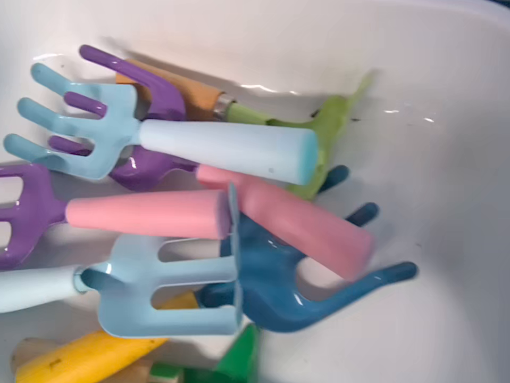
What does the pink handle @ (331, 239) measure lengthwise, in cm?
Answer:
9.0cm.
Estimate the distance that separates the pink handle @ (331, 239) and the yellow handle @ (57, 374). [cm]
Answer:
15.2cm.
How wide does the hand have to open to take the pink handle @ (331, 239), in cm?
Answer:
2.1cm.
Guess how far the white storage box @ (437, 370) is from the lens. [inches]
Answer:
6.8in.
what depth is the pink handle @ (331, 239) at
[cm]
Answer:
17.6cm.
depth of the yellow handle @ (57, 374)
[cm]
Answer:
18.2cm.
